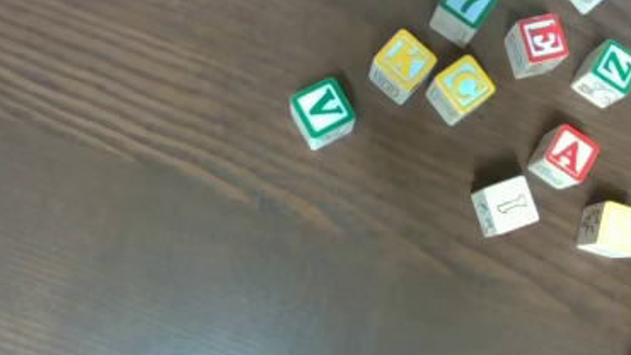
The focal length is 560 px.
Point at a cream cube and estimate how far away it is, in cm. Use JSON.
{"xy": [614, 224], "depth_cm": 35.5}
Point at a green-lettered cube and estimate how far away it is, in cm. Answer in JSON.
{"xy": [321, 113], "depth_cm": 33.5}
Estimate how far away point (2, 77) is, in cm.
33.8
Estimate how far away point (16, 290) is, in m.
0.33
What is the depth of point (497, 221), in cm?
34.4
